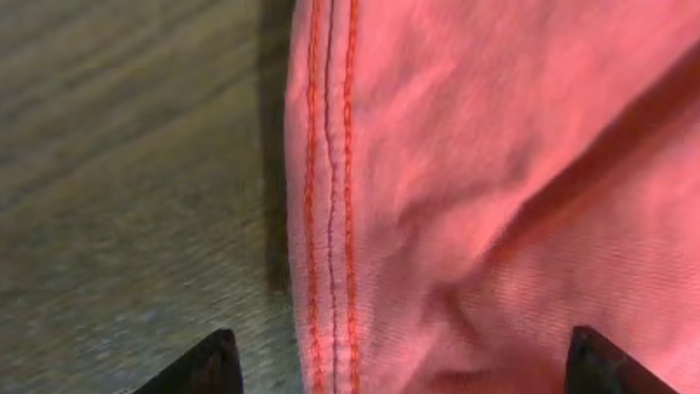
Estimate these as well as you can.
1. Given 27 cm, is the spot at pixel (275, 58) nearer the camera than that? Return JSON.
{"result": true}
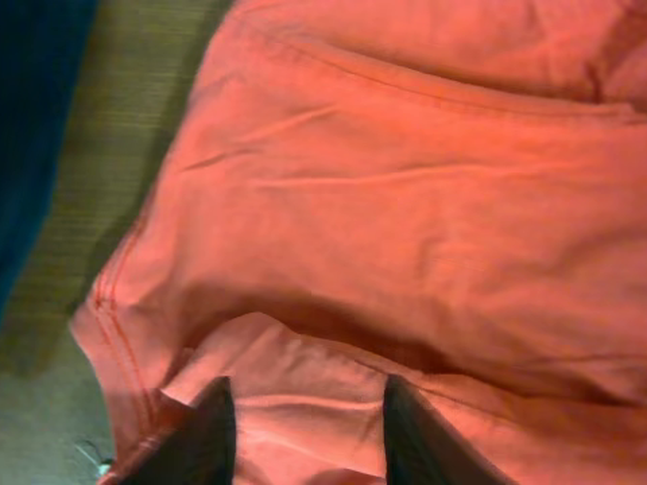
2. Given 10 cm, is the spot at pixel (15, 220) nearer the camera than that? Return JSON.
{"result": false}
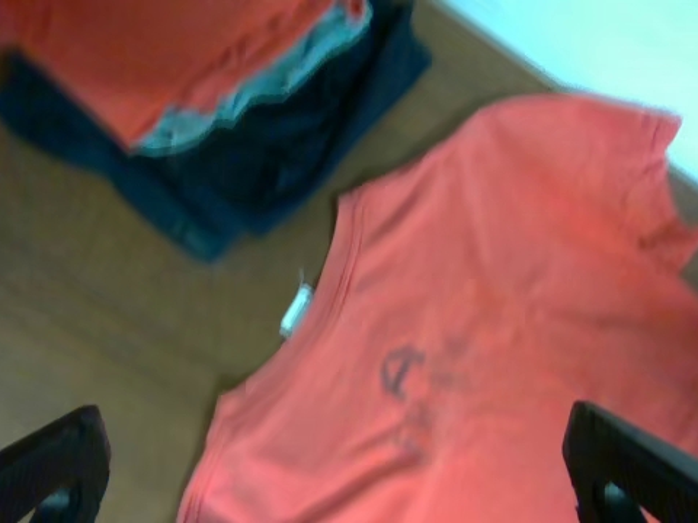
3. Given 60 cm, is the spot at pixel (298, 224) nearer the camera than that? Return JSON.
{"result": true}
